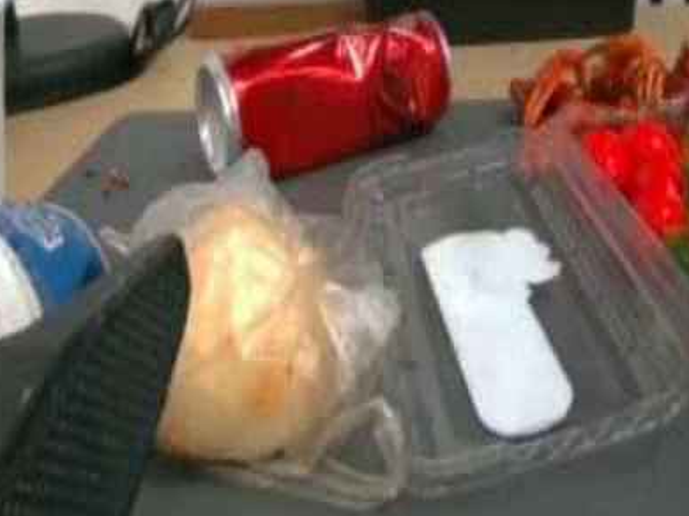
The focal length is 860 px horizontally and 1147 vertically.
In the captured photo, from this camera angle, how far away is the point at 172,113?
0.60 m

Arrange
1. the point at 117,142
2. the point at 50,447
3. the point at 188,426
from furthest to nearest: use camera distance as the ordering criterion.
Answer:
the point at 117,142 → the point at 188,426 → the point at 50,447

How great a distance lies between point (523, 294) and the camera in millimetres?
354

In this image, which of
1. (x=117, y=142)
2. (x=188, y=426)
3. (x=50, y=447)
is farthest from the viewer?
(x=117, y=142)

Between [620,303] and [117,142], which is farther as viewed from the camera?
[117,142]

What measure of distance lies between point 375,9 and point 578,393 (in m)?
0.43

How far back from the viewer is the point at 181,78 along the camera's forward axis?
68.2 cm

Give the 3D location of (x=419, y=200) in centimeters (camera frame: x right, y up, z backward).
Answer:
(3.9, 2.2, -43.8)

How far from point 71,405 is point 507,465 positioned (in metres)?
0.20

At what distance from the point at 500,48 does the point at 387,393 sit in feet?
1.39

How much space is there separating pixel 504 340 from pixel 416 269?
6.5cm

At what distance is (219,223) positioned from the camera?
300 mm

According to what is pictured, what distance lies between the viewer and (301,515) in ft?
0.90

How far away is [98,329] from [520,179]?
1.194 feet

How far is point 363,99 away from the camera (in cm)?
49.6

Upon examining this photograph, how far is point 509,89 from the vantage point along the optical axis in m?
0.54

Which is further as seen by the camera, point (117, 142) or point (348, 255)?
point (117, 142)

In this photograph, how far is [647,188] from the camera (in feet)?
1.25

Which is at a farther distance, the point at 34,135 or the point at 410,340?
the point at 34,135

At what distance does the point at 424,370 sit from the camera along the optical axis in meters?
0.33

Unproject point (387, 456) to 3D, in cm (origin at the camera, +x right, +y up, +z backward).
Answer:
(1.4, -4.5, -27.1)

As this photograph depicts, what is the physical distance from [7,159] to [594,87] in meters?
0.36

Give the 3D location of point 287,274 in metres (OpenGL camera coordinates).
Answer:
(-0.018, -0.004, -0.293)
